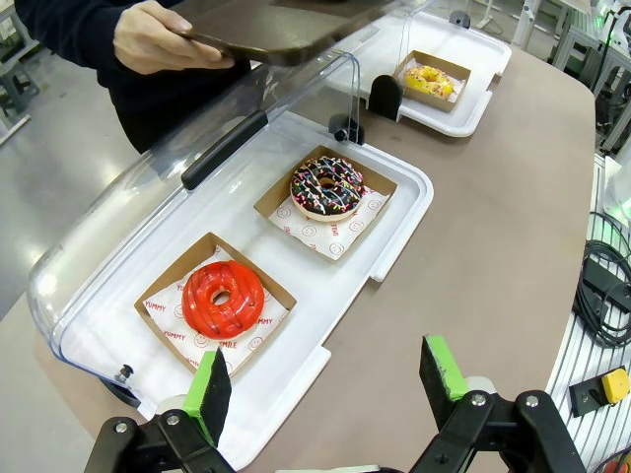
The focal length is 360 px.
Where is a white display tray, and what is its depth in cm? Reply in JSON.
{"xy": [277, 376], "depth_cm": 36.0}
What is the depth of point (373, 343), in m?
0.386
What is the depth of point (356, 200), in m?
0.447
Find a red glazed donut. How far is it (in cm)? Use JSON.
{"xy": [229, 319], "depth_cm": 35.9}
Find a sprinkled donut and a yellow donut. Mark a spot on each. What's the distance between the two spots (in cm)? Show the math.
Sprinkled donut: pixel (327, 189), depth ≈ 44.6 cm
Yellow donut: pixel (426, 79), depth ≈ 59.5 cm
Offset in the image plane ≈ 30.3 cm
Depth offset = 59.5 - 44.6 = 14.9 cm
Distance = sqrt(offset in the image plane^2 + depth offset^2) = sqrt(30.3^2 + 14.9^2) = 33.8 cm
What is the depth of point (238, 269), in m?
0.388
